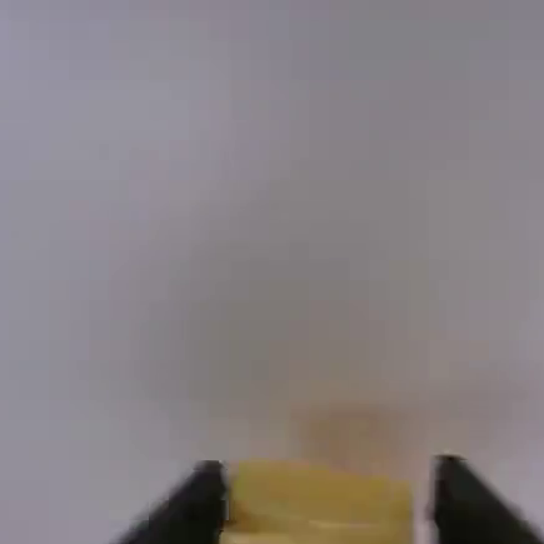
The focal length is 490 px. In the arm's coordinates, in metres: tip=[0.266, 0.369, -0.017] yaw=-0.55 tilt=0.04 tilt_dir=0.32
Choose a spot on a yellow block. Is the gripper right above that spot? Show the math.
Yellow block: pixel (319, 539)
Spot straight below the gripper: (331, 427)
Offset right in the picture ≈ -0.003 m
Offset up in the picture ≈ -0.008 m
Picture right, in the arm's axes = (cos(yaw), sin(yaw)) = (cos(-0.55), sin(-0.55)) = (0.853, -0.523)
Picture up, in the arm's axes = (-sin(yaw), cos(yaw)) = (0.523, 0.853)
Move = offset right · picture right + offset up · picture up = -0.003 · (0.853, -0.523) + (-0.008) · (0.523, 0.853) = (-0.007, -0.005) m
Target = tip + move = (0.266, 0.369) + (-0.007, -0.005) = (0.259, 0.364) m
Distance to move = √((-0.007)² + (-0.005)²) = 0.009 m
Lined up (within 0.02 m)? 0.009 < 0.02, so yes
